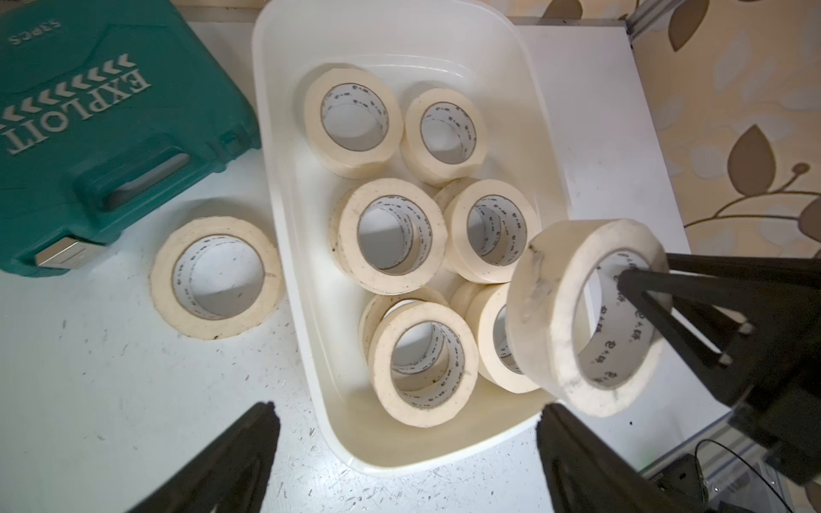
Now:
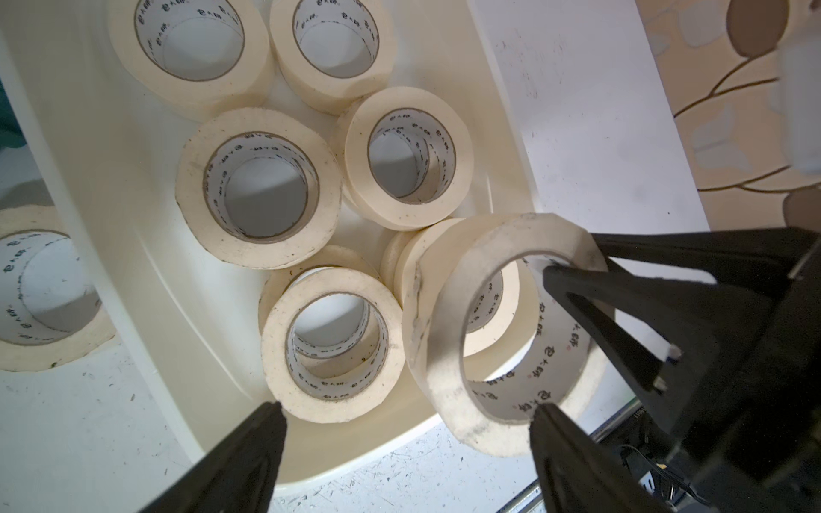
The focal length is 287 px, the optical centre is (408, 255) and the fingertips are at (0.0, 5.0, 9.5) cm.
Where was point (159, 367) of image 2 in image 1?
[312, 352]
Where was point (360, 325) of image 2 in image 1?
[429, 353]
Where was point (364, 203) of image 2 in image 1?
[459, 258]
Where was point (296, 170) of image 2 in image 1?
[402, 226]
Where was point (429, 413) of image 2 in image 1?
[482, 437]
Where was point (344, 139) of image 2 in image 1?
[452, 210]
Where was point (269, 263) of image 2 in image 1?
[391, 289]
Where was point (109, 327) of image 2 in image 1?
[260, 316]
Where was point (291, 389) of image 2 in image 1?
[391, 391]
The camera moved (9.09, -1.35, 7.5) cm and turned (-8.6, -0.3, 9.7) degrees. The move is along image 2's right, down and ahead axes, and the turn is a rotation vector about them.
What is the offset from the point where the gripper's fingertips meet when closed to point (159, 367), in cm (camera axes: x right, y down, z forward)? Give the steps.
In image 1: (312, 352)
Lens distortion: small
Without the rotation = (312, 352) rotated by (8.6, 0.3, -9.7) degrees = (331, 320)
Disparity in x = 331 - 159 = 172 px
Pixels from centre = 331 - 408 = -77 px
Depth = (focal length * move right - pixels from centre * move ahead) / disparity = (287 * 9.09 - (-77) * 7.5) / 172 = (2608.83 - (-577.5)) / 172 = 3186.33 / 172 = 18.5 cm
Right of the camera: about -16.1 cm
Down from the camera: about 6.8 cm
From the fingertips = (right, down, depth) - fingertips = (-16.1, 6.8, 18.5) - (0.0, 5.0, 9.5) = (-16.1, 1.8, 9.0) cm
If I closed now, would that point be between the fingertips? no
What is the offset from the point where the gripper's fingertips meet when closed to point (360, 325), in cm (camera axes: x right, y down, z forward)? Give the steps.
In image 1: (429, 353)
Lens distortion: small
Without the rotation = (429, 353) rotated by (8.6, 0.3, -9.7) degrees = (442, 302)
Disparity in x = 442 - 360 = 82 px
Pixels from centre = 442 - 408 = 34 px
Depth = (focal length * move right - pixels from centre * move ahead) / disparity = (287 * 9.09 - 34 * 7.5) / 82 = (2608.83 - 255) / 82 = 2353.83 / 82 = 28.7 cm
Right of the camera: about -4.8 cm
Down from the camera: about 6.6 cm
From the fingertips = (right, down, depth) - fingertips = (-4.8, 6.6, 28.7) - (0.0, 5.0, 9.5) = (-4.8, 1.6, 19.2) cm
If I closed now, would that point be between the fingertips? no
